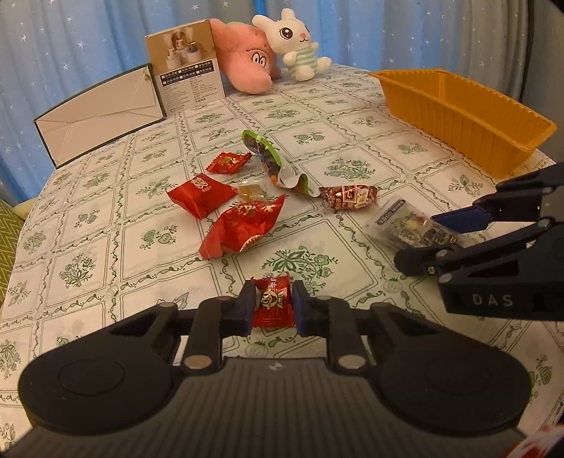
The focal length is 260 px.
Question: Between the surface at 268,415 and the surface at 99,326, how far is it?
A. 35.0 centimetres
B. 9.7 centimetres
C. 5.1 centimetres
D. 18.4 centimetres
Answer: D

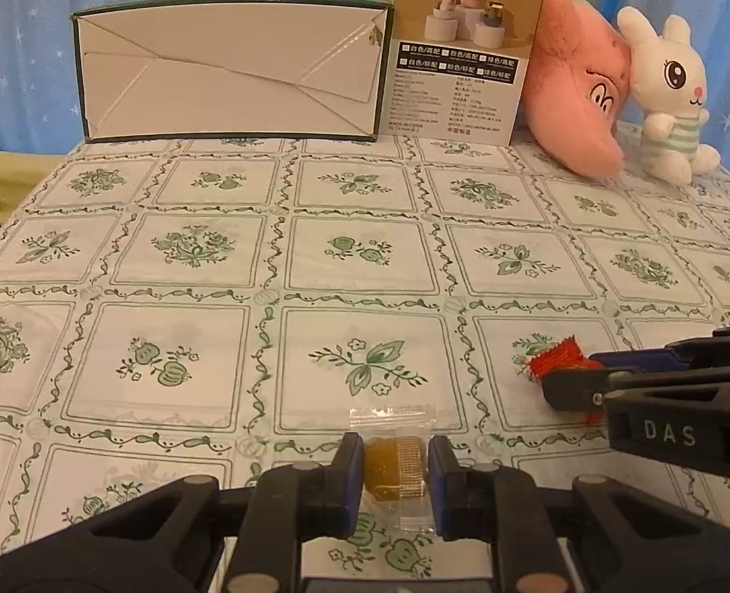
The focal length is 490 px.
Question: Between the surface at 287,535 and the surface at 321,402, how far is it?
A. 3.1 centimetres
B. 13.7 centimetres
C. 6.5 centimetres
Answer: B

